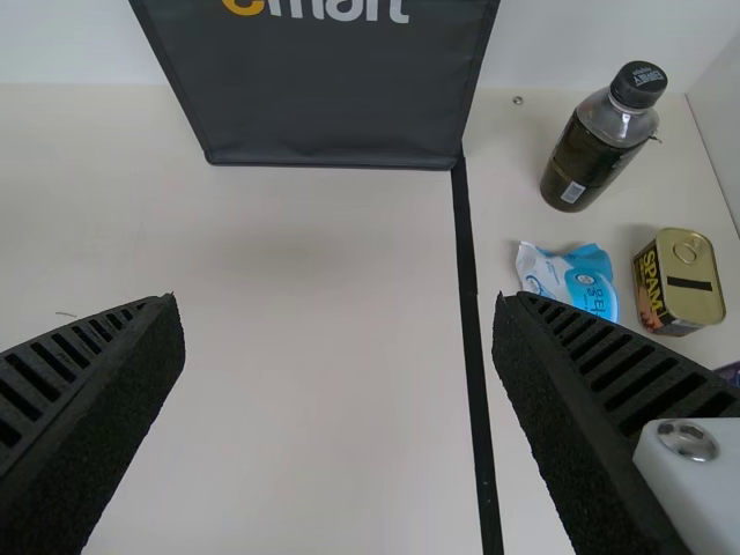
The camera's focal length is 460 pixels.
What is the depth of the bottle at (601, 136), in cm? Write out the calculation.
True size ~ 16.9 cm
Edges: (546, 199), (659, 70)
Size in the image = sqrt((659 - 546)**2 + (199 - 70)**2) = 171 px
Depth = focal length * true size / size in the image = 460 * 16.9 / 171 = 45.5 cm
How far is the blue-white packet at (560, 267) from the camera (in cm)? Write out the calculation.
True size ~ 9.4 cm
Edges: (518, 252), (612, 286)
Size in the image = sqrt((612 - 518)**2 + (286 - 252)**2) = 100 px
Depth = focal length * true size / size in the image = 460 * 9.4 / 100 = 43.2 cm
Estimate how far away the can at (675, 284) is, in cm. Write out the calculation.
True size ~ 11.1 cm
Edges: (664, 228), (686, 334)
Size in the image = sqrt((686 - 664)**2 + (334 - 228)**2) = 108 px
Depth = focal length * true size / size in the image = 460 * 11.1 / 108 = 47.3 cm
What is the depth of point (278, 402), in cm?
42.6
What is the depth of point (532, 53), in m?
0.573
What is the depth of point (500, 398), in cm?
43.3
